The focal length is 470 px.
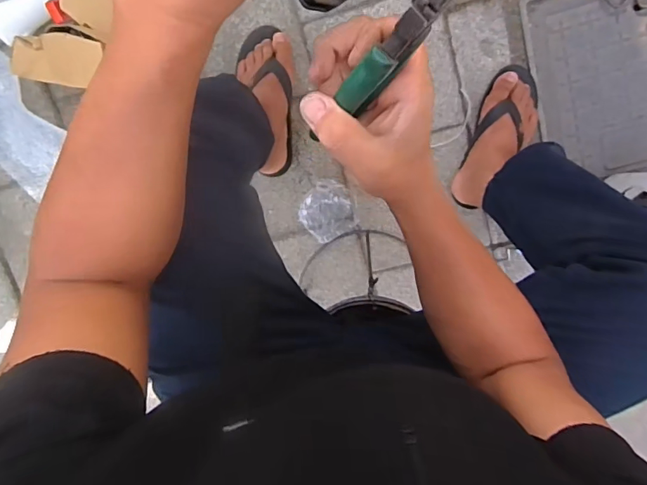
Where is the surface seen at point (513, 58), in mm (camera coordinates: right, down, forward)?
(345, -336, 823)

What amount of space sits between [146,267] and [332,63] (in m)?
0.20

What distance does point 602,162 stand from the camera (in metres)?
0.89

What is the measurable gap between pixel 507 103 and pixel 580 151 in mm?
205

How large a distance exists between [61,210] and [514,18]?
78.7 centimetres

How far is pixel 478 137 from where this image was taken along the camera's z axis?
820 mm

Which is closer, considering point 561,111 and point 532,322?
point 532,322

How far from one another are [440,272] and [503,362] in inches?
3.82

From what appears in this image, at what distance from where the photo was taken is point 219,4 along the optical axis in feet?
0.87

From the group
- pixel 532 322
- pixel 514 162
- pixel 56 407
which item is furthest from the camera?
pixel 514 162

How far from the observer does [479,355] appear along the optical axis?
422mm

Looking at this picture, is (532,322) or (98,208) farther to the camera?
(532,322)

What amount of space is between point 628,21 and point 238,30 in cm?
68.7

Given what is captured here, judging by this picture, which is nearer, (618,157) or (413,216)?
(413,216)

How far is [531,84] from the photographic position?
2.711 feet

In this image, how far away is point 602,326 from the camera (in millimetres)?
489

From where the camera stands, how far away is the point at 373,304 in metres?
0.69

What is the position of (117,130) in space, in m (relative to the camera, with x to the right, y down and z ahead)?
(-0.131, -0.072, 0.296)

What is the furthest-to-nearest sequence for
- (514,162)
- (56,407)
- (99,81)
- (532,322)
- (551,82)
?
(551,82)
(514,162)
(532,322)
(99,81)
(56,407)

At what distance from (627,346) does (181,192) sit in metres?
0.45

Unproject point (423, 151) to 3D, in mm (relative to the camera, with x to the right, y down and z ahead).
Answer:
(70, -64, 323)

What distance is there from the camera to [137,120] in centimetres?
29.3

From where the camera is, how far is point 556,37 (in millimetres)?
802
